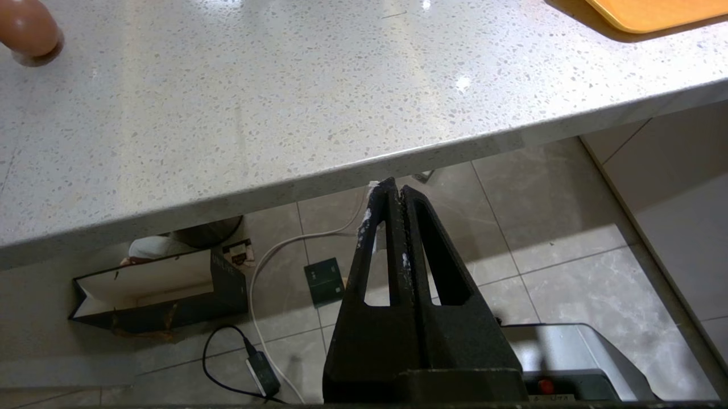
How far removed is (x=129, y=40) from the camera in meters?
0.368

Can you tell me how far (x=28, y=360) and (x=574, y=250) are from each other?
141.4 cm

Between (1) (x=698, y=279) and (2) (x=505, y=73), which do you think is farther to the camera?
(1) (x=698, y=279)

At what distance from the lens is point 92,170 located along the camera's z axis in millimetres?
305

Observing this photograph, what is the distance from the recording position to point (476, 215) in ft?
3.962

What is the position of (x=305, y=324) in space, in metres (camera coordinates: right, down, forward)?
(-0.178, 0.348, 1.108)

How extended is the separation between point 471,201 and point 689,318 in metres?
0.682

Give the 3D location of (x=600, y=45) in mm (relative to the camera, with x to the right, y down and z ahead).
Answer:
(220, -152, 341)

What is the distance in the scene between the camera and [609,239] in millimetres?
1151

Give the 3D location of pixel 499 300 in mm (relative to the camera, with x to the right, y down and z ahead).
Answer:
(397, 269, 1081)

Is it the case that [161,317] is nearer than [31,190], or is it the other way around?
[31,190]

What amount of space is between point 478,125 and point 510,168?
3.505 ft

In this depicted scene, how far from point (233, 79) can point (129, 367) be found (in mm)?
1066

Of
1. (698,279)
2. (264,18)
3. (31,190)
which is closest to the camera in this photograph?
(31,190)

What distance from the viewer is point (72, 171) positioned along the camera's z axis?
0.305 meters

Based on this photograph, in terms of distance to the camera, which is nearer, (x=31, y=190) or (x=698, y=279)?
(x=31, y=190)

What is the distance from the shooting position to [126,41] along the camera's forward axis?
1.207 feet

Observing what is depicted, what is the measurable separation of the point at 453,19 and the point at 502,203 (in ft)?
3.133

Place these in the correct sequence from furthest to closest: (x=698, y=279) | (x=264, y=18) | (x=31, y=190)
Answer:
(x=698, y=279) → (x=264, y=18) → (x=31, y=190)

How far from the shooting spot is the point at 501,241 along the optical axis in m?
1.164

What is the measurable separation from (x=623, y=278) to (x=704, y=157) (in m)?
0.418

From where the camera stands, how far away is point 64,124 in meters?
0.329

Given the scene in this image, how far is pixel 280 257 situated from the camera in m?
1.220
